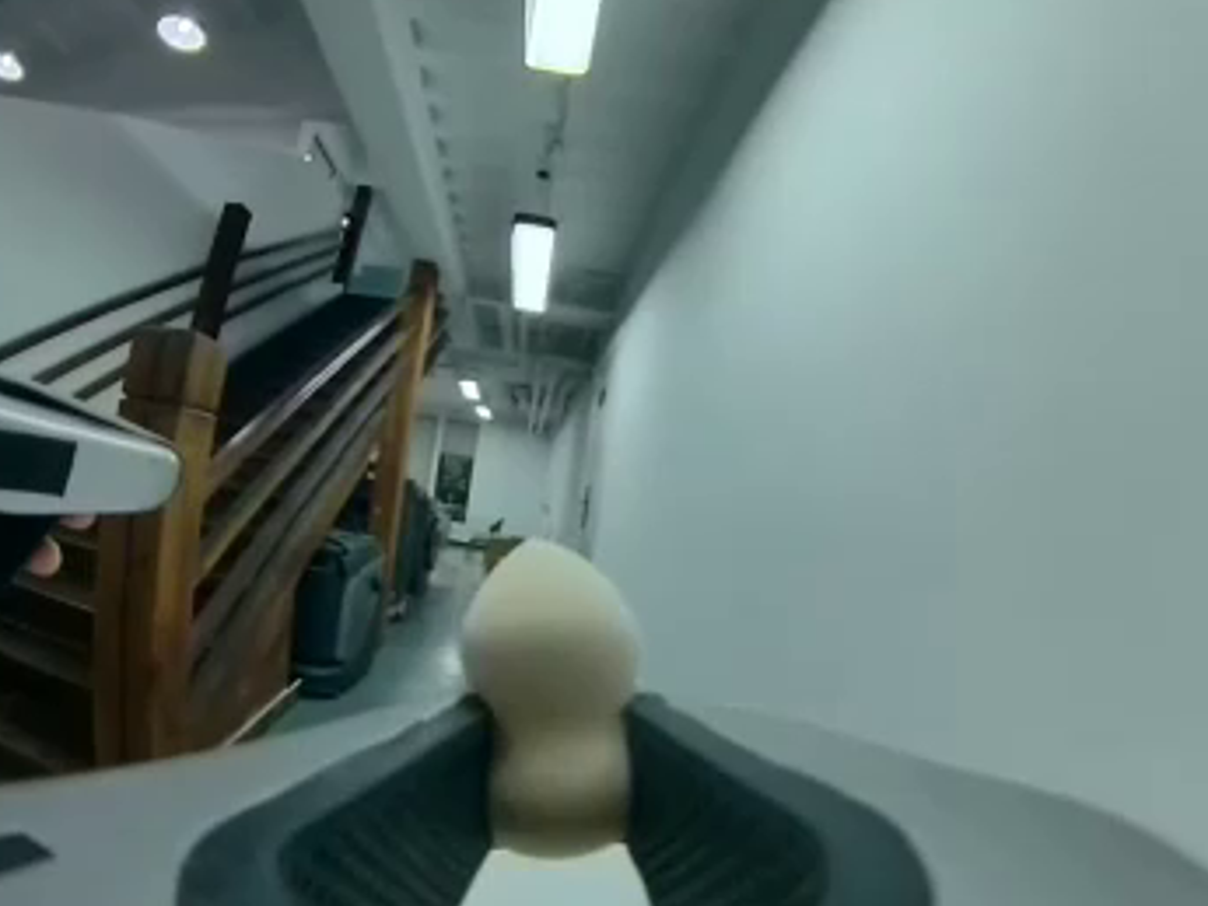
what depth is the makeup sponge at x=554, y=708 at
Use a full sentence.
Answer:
The makeup sponge at x=554, y=708 sits 0.096 metres from the camera.
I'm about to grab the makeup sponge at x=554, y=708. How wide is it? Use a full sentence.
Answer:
From the image, the width of the makeup sponge at x=554, y=708 is estimated at 0.031 metres.
